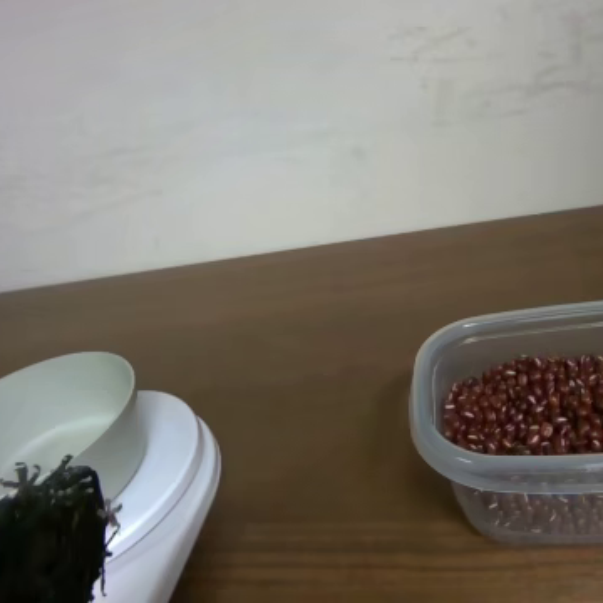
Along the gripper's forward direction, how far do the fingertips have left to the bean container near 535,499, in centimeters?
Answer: 10.4
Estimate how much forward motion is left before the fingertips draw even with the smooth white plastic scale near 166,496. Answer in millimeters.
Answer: 145
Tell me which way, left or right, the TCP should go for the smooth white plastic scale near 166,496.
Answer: left
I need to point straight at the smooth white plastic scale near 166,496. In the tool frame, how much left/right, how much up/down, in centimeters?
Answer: left by 11.0, down by 14.2
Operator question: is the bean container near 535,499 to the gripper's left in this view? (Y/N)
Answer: N
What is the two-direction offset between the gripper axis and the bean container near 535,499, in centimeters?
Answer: right by 6.9, down by 10.2
